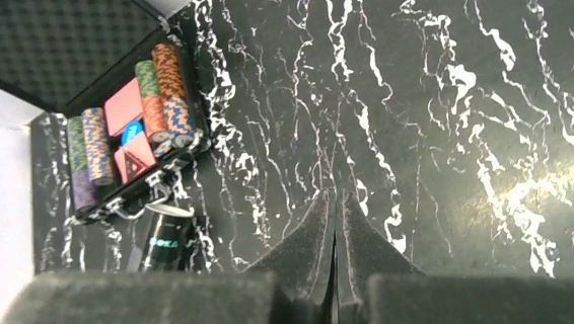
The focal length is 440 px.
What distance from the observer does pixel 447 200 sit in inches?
17.92

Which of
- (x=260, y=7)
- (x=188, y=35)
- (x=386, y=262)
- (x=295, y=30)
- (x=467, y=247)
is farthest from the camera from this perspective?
(x=188, y=35)

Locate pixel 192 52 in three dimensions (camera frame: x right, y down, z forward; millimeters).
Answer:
(-153, -182, 738)

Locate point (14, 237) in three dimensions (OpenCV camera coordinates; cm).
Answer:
(-53.6, 14.9, 94.7)

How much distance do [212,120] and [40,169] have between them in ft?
1.528

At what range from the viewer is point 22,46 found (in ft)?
2.393

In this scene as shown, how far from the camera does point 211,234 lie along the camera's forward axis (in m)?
0.645

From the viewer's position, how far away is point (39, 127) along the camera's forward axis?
974mm

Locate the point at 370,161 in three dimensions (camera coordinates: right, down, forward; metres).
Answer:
(0.101, -0.001, 0.516)

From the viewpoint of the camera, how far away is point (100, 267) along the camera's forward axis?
775 mm

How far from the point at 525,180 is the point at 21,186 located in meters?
0.977

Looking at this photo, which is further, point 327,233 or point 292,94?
point 292,94

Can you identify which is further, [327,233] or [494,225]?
[494,225]

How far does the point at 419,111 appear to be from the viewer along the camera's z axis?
489mm

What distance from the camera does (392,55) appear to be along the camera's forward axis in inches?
20.50

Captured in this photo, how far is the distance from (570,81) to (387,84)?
0.653 ft

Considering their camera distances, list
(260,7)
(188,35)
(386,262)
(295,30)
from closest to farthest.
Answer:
(386,262) < (295,30) < (260,7) < (188,35)

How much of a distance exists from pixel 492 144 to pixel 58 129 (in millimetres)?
830

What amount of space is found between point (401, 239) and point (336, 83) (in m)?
0.215

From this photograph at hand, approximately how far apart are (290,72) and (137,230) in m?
0.359

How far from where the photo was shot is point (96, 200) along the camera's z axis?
75.5 cm

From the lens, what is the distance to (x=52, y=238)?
2.861ft

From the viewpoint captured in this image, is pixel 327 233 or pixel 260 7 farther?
pixel 260 7
